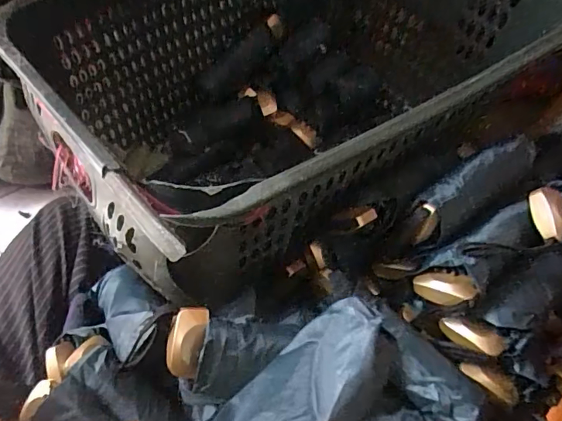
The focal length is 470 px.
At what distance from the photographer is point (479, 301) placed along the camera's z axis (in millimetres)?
419

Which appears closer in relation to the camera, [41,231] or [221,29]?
[41,231]

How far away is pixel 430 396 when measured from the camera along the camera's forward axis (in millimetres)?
402

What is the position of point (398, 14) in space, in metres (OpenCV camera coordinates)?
(0.161, -0.284, 0.719)

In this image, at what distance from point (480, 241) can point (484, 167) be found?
0.285 ft

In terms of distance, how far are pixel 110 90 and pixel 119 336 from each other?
371mm

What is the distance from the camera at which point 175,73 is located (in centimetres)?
71.4

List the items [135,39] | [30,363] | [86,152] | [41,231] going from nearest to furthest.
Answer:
[86,152] < [30,363] < [41,231] < [135,39]

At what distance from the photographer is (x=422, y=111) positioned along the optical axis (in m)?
0.455

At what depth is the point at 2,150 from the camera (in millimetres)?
657

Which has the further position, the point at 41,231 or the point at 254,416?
the point at 41,231

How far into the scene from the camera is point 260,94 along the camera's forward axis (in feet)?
2.488

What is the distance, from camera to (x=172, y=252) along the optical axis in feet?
1.121

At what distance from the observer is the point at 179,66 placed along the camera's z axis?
713 mm

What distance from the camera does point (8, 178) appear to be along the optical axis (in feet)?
2.187

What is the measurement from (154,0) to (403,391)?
21.35 inches

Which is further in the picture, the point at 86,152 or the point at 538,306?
the point at 538,306

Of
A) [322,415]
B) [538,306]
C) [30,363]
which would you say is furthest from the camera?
[30,363]

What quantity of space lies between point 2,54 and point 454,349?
498mm

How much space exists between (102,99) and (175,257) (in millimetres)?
389

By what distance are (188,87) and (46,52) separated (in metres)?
0.237

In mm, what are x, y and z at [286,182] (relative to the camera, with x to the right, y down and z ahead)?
(1, -23, 386)

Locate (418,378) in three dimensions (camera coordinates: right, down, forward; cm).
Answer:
(10.7, 13.7, 41.0)
